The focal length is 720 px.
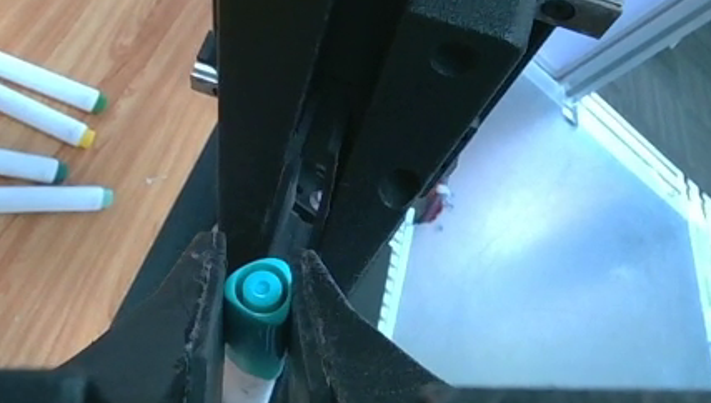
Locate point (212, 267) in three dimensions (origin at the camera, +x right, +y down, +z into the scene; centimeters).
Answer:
(-2.5, 1.1, 12.1)

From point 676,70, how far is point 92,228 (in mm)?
4191

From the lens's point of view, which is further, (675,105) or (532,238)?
(675,105)

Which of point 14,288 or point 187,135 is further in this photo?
point 187,135

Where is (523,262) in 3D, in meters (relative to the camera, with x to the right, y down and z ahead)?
(0.133, 0.048, 0.605)

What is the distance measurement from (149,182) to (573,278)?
40.0 centimetres

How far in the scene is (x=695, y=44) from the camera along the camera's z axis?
4.54m

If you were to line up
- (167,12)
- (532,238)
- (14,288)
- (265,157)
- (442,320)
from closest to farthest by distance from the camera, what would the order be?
(265,157), (14,288), (167,12), (442,320), (532,238)

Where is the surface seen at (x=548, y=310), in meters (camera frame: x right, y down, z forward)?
(0.150, 0.086, 0.599)

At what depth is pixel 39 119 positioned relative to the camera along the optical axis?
0.35 m

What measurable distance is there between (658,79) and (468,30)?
4.00 metres

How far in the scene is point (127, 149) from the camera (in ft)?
1.29

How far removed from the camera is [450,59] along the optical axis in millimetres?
128

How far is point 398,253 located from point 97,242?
8.68 inches

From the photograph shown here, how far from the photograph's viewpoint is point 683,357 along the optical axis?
71.3 centimetres

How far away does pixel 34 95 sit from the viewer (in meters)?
0.37

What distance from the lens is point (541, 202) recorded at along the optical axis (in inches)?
26.41

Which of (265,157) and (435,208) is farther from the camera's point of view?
(435,208)

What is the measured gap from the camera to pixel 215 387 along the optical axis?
115 mm

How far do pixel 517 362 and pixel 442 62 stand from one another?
17.62 inches

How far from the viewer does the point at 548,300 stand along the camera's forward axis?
0.61m

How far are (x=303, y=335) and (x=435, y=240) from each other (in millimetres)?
444

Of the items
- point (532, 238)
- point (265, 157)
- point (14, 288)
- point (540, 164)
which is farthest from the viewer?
point (540, 164)
